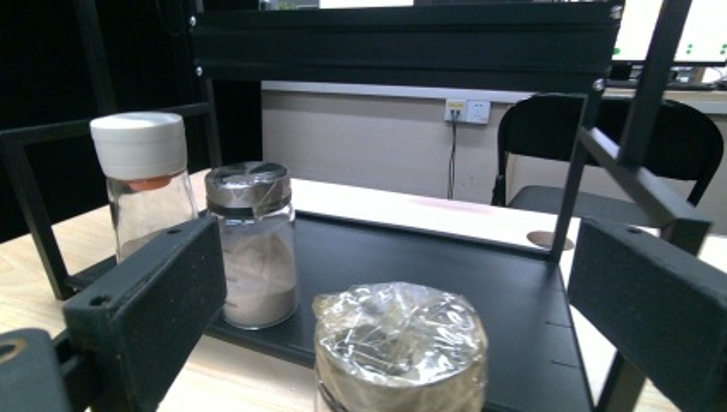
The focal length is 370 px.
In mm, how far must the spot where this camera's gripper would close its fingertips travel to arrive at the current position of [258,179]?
189

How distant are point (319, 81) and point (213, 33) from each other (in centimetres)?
14.8

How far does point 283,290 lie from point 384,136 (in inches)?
61.30

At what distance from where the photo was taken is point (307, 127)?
1.911 metres

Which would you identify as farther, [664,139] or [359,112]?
[359,112]

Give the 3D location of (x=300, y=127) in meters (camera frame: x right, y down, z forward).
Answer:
(-0.317, -0.407, 1.926)

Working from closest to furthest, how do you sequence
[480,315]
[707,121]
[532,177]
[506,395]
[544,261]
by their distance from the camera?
[506,395]
[480,315]
[544,261]
[707,121]
[532,177]

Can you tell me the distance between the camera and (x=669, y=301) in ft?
0.225

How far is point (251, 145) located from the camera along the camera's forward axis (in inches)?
65.09

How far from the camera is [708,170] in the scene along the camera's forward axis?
83.9 centimetres

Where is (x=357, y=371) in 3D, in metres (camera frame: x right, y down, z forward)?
(-0.002, 0.053, 0.120)

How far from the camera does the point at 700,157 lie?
0.836 m

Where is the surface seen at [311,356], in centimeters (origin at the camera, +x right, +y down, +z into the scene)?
(-3.7, 10.9, 27.2)

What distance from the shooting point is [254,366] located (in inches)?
11.11

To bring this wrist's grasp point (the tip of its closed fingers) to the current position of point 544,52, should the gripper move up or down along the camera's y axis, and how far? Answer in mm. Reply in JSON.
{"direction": "up", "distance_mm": 141}

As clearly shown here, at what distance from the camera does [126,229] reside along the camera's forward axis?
0.282 m

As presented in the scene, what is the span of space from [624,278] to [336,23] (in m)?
0.372

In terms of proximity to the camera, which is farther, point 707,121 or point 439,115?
point 439,115

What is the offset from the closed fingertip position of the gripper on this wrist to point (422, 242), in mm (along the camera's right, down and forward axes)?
(61, 35, 324)

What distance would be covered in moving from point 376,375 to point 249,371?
0.193 metres

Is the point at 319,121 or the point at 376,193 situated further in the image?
the point at 319,121

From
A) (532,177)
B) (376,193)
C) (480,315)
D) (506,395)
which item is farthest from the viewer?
(532,177)

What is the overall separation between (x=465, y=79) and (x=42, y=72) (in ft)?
4.652

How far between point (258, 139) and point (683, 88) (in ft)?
5.544

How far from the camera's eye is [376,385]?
0.393ft

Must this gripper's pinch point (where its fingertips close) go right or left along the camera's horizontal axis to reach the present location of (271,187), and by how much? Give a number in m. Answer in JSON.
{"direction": "left", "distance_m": 0.076}

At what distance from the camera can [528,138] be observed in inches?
39.01
